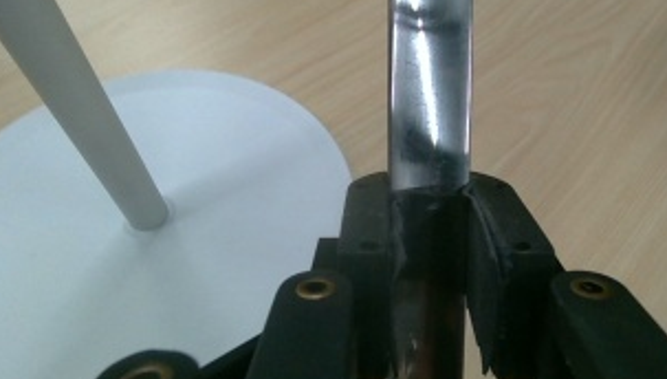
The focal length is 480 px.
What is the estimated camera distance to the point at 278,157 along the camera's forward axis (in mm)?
271

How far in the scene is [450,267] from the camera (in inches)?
3.66

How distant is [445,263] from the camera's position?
9.3 cm

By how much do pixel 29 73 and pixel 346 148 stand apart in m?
0.163

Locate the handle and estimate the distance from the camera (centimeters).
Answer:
[432,84], 8.9 centimeters

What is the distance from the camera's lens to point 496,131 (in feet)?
0.960

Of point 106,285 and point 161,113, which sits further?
point 161,113

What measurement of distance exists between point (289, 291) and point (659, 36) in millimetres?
402

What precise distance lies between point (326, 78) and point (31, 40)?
0.626 ft

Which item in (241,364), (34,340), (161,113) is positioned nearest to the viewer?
(241,364)

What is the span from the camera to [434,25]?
0.088 metres

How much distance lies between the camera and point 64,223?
0.809ft

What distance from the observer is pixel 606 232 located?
0.823 feet

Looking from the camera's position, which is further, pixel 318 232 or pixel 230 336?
pixel 318 232

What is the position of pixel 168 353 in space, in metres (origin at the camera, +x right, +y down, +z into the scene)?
(-0.021, 0.021, 0.065)

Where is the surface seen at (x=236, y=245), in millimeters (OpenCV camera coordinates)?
(-47, 28, 242)

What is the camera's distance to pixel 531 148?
0.284m

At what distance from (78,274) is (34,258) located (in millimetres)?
23
